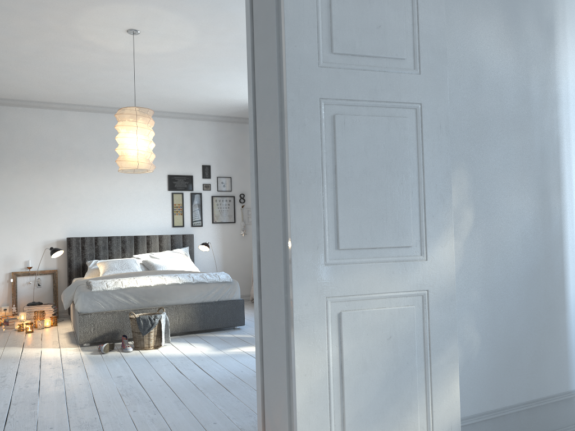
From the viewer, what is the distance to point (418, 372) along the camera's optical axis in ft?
6.20

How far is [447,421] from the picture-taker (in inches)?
75.3

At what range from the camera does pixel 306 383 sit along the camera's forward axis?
1753 mm

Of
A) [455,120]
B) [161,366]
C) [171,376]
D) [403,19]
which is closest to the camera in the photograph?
[403,19]

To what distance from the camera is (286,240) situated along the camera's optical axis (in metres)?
1.83

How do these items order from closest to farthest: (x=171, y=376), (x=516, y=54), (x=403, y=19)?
1. (x=403, y=19)
2. (x=516, y=54)
3. (x=171, y=376)

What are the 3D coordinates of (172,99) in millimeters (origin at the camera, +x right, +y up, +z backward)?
(-1511, 1645, -6519)

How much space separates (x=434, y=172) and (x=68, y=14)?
345 cm

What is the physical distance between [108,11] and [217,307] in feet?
9.64

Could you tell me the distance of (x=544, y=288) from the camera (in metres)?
2.42

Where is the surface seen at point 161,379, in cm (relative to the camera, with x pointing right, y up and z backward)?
(-89, -110, -352)

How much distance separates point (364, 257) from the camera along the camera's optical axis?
1.84 m

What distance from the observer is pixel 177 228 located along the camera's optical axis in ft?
23.8

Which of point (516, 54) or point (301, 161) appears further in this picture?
point (516, 54)

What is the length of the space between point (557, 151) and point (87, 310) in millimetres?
4065

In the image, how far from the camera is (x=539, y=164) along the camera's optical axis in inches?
95.7

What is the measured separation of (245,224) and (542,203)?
5.63 m

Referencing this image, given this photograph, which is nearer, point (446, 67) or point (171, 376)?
point (446, 67)

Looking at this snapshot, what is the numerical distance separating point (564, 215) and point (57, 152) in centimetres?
611

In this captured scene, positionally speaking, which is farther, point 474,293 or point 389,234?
point 474,293

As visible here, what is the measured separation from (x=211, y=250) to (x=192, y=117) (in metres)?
1.98

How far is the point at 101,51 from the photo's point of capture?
15.7ft

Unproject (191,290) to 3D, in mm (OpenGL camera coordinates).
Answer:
(-977, -678, -5082)
